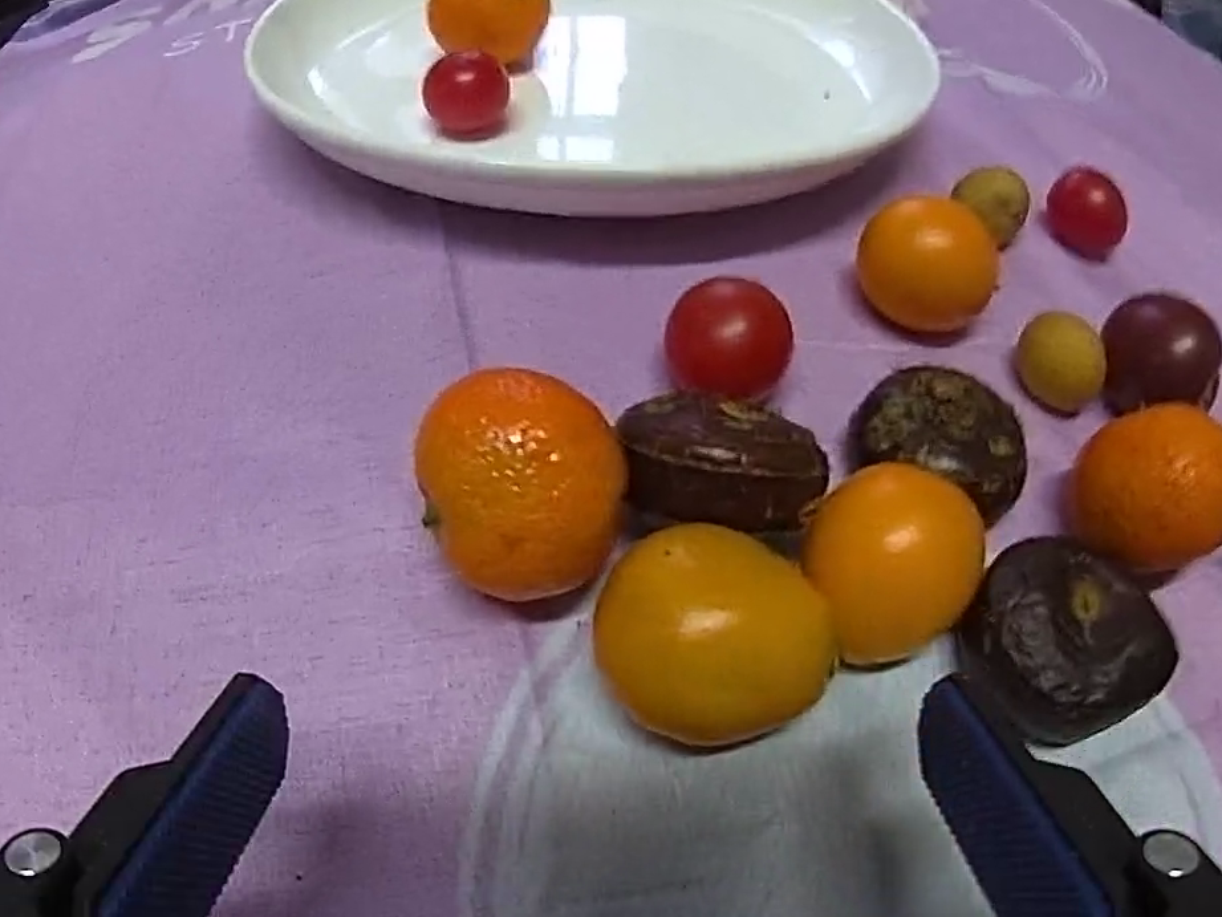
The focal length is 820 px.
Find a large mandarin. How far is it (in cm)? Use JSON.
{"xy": [520, 482], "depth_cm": 13.7}
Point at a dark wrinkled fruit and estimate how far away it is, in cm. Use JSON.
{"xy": [1067, 638], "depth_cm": 13.5}
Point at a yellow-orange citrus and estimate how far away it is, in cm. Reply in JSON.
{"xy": [713, 634], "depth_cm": 12.7}
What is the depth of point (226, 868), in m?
0.086
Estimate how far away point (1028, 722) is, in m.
0.136
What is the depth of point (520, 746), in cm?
14.1
